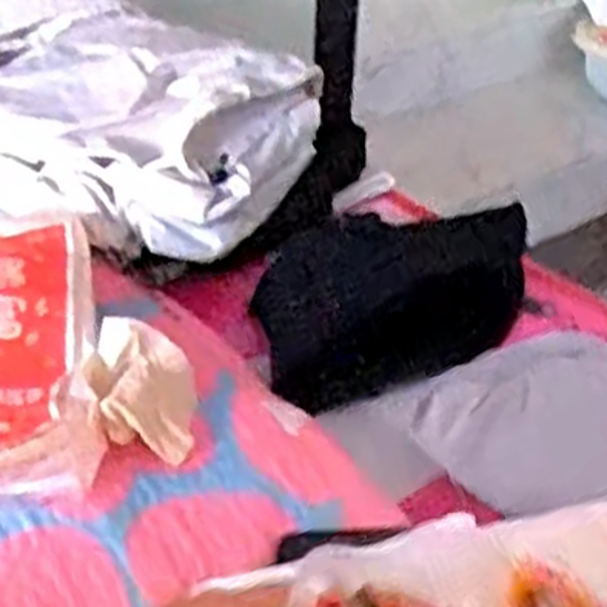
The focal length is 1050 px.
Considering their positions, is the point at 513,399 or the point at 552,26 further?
the point at 552,26

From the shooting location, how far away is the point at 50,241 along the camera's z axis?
0.821 m

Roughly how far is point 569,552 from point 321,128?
19.92 inches

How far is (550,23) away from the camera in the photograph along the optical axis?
194.1 centimetres

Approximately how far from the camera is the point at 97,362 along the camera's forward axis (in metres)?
0.728

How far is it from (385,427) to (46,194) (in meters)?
0.376

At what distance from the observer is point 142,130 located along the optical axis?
940mm

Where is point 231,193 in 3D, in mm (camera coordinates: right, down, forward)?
(-59, -91, 881)

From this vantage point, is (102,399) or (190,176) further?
(190,176)

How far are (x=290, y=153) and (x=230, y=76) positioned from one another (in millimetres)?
87

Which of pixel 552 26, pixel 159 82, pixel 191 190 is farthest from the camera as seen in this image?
pixel 552 26

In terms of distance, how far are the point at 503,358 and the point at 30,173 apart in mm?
447

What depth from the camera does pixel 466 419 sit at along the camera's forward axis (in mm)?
772

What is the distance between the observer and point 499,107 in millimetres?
2015

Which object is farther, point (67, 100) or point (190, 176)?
point (67, 100)

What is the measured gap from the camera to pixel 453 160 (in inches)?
81.05

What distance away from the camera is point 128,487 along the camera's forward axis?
0.704 metres

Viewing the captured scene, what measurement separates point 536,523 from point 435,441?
0.390ft

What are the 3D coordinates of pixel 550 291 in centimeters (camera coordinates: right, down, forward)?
(22.2, -1.0, 94.0)

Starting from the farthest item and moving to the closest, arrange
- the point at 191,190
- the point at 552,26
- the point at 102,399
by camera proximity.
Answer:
the point at 552,26
the point at 191,190
the point at 102,399

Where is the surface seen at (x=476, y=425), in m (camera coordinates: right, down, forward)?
(0.128, 0.090, 0.770)

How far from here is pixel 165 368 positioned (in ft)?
2.480

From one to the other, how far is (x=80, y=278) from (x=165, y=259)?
126mm
